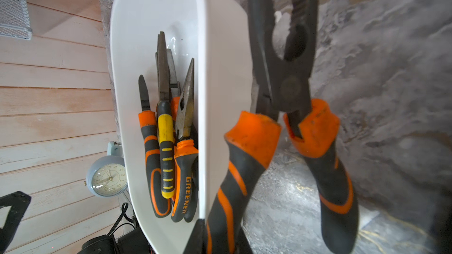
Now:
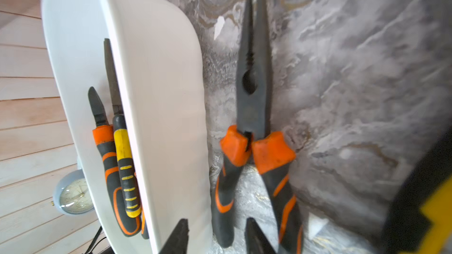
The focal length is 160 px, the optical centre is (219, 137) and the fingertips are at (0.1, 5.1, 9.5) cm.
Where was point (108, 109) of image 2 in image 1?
[151, 97]
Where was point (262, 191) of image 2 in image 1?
[304, 181]
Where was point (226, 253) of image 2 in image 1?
[254, 245]
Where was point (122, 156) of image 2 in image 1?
[164, 139]
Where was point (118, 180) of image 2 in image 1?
[157, 161]
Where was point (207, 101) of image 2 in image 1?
[253, 92]
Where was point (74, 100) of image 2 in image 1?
[125, 86]
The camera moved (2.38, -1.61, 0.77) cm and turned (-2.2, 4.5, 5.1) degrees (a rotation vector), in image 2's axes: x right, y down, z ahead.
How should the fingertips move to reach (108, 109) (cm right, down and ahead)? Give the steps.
In image 1: (151, 97)
Lens distortion: small
Corrected for the turn = (151, 97) rotated by (2.2, -4.5, -5.1) degrees = (131, 96)
Shift in x = 131 - 108 = 23 px
Pixels from centre = 131 - 219 = -88 px
Depth = (focal length * move right - pixels from centre * move ahead) / shift = (160 * 2.38 - (-88) * 0.77) / 23 = (380.8 - (-67.76)) / 23 = 448.56 / 23 = 19.5 cm
Right of the camera: about -13.5 cm
Down from the camera: about -3.1 cm
From the fingertips = (right, down, depth) - fingertips = (-13.5, -3.1, 19.5) - (0.1, 5.1, 9.5) = (-13.6, -8.2, 10.0) cm
Would closing now pinch that exact spot? no
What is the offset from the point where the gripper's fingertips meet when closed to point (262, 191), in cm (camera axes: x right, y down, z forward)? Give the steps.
In image 1: (304, 181)
Lens distortion: small
Corrected for the turn = (304, 181) rotated by (2.2, -4.5, -5.1) degrees = (291, 166)
Shift in x = 291 - 262 = 29 px
Pixels from centre = 291 - 219 = 72 px
Depth = (focal length * move right - pixels from centre * move ahead) / shift = (160 * 2.38 - 72 * 0.77) / 29 = (380.8 - 55.44) / 29 = 325.36 / 29 = 11.2 cm
Right of the camera: about 3.1 cm
Down from the camera: about 3.6 cm
From the fingertips = (right, down, depth) - fingertips = (3.1, 3.6, 11.2) - (0.1, 5.1, 9.5) = (3.0, -1.5, 1.7) cm
Would closing now pinch that exact spot? no
